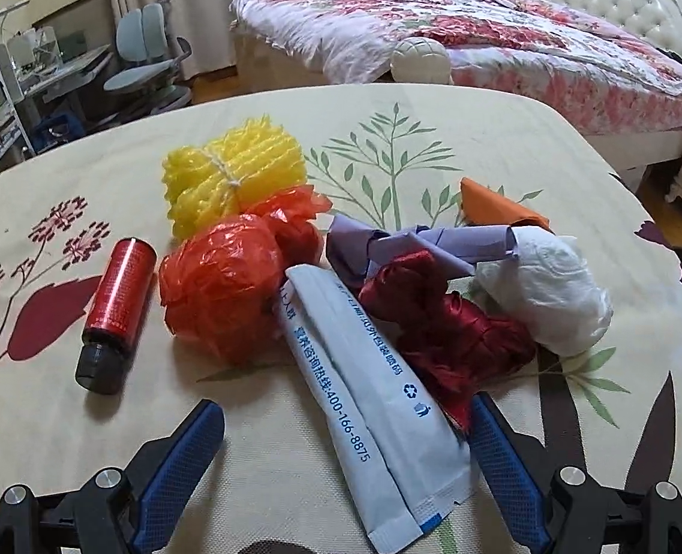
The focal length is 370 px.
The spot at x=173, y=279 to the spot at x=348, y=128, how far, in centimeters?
19.4
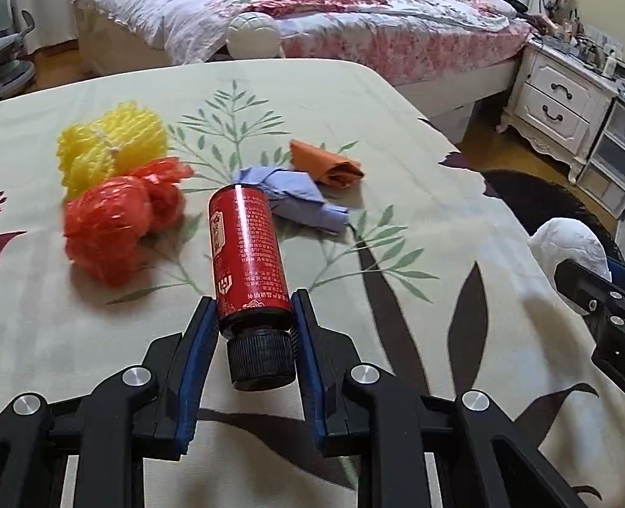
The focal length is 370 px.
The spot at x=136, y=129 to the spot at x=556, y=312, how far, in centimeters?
29.3
